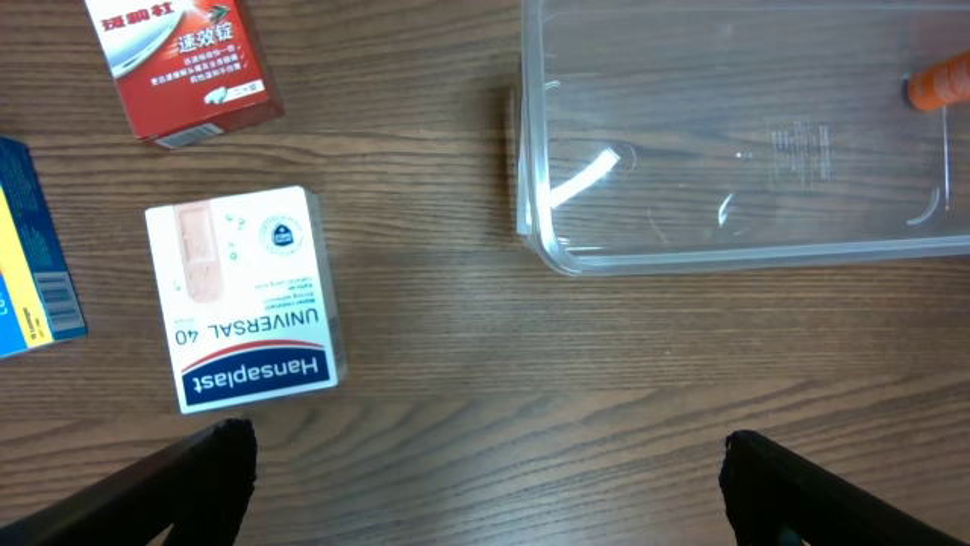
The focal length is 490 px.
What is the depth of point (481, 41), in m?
0.298
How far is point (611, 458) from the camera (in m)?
0.312
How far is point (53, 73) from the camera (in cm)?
27.3
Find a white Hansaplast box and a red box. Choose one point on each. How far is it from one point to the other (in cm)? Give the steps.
White Hansaplast box: at (237, 244), depth ~ 25.3 cm
Red box: at (179, 44), depth ~ 25.3 cm
Offset across the image ~ 10.9 cm
Depth offset = 25.3 - 25.3 = 0.0 cm
Straight-line distance = sqrt(offset across the image**2 + depth offset**2) = sqrt(10.9**2 + 0.0**2) = 10.9 cm
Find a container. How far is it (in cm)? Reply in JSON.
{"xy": [729, 149], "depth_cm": 31.6}
